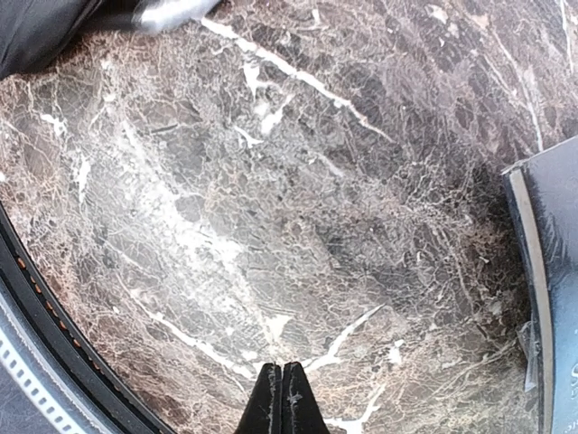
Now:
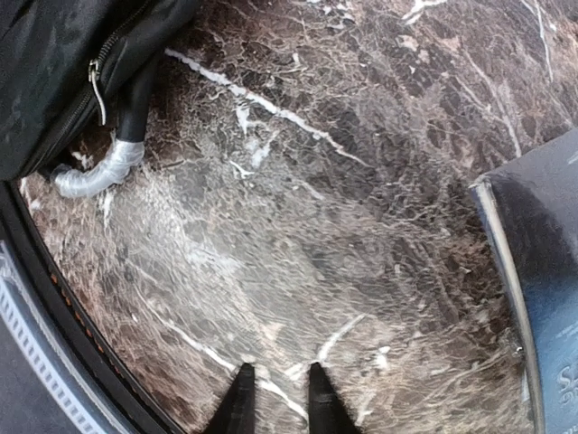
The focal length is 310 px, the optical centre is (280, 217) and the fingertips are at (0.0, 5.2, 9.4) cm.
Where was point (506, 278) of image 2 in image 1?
[531, 272]
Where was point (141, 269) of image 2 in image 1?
[123, 253]
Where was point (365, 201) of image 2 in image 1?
[389, 180]
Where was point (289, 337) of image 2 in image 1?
[296, 331]
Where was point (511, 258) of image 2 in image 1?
[540, 251]
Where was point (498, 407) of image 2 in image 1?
[500, 399]
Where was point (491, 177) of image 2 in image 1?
[529, 166]
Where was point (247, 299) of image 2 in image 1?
[250, 289]
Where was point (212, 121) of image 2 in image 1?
[214, 79]
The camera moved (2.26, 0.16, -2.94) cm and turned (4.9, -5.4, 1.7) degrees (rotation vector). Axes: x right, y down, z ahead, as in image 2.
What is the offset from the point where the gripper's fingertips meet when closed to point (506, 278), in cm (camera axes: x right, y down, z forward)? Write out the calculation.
In image 1: (531, 272)
Lens distortion: too large to triangulate
Depth ≈ 14.5 cm
Right of the camera ≈ 13.1 cm
Down from the camera ≈ 3.6 cm
From the fingertips = (right, down, depth) - fingertips = (13.1, 3.6, 14.5) - (0.0, 5.2, 9.4) = (13.1, -1.6, 5.1) cm
If I closed now, would that point be between the fingertips? no
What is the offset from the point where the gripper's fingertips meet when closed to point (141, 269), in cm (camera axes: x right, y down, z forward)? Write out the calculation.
In image 1: (123, 253)
Lens distortion: noticeable, but triangulation still works here
Without the rotation = (123, 253) rotated by (-4.9, 5.4, -1.7) degrees = (158, 282)
Shift in x = 158 - 141 = 17 px
Pixels from centre = 158 - 280 = -122 px
Depth = (focal length · move right - pixels from centre · move ahead) / shift = (310 · 2.26 - (-122) · (-2.94)) / 17 = (700.6 - 358.68) / 17 = 341.92 / 17 = 20.1 cm
Right of the camera ≈ -9.8 cm
Down from the camera ≈ 3.7 cm
From the fingertips = (right, down, depth) - fingertips = (-9.8, 3.7, 20.1) - (0.0, 5.2, 9.4) = (-9.8, -1.5, 10.7) cm
If I closed now, would that point be between the fingertips? no
